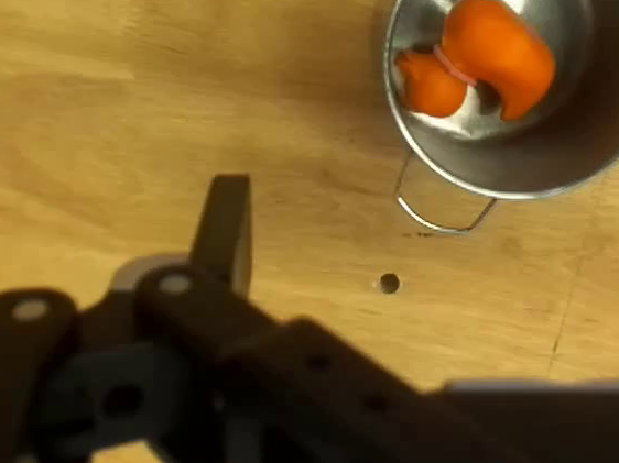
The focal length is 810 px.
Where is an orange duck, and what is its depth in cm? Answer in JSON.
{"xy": [490, 51], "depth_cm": 29.4}
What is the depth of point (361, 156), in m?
0.337
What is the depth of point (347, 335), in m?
0.358
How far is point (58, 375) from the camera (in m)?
0.100
